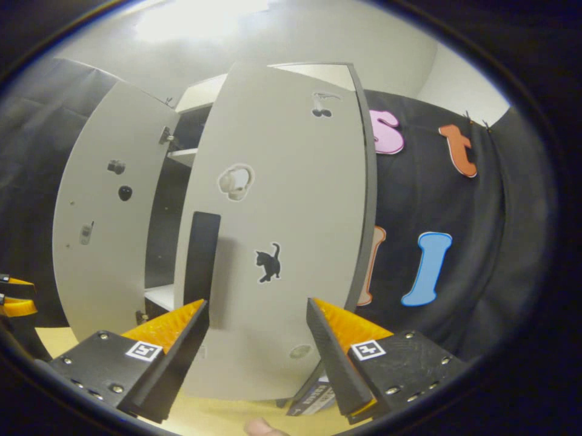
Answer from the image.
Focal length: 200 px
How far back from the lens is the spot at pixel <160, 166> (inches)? 16.3 inches
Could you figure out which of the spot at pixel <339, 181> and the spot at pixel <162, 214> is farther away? the spot at pixel <162, 214>
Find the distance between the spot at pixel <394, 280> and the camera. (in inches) 23.0 inches
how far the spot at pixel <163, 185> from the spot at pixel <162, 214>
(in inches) 3.7 inches
